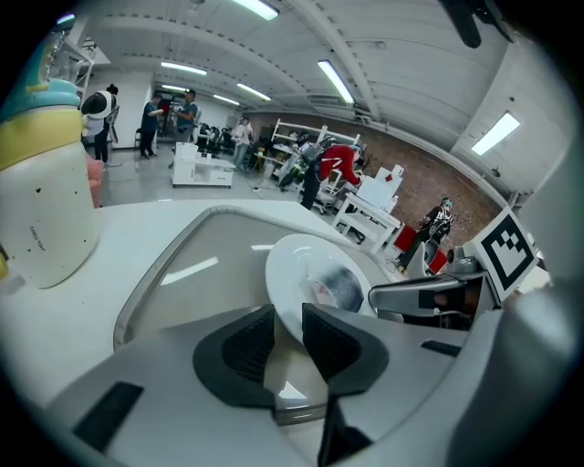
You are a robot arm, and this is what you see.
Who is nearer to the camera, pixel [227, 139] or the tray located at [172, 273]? the tray located at [172, 273]
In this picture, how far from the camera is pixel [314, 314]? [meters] 0.086 meters
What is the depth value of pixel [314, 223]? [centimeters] 34.6 centimeters
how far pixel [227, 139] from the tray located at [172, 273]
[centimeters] 619.5 centimeters
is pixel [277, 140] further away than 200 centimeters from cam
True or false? true
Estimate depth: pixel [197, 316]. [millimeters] 89 millimeters
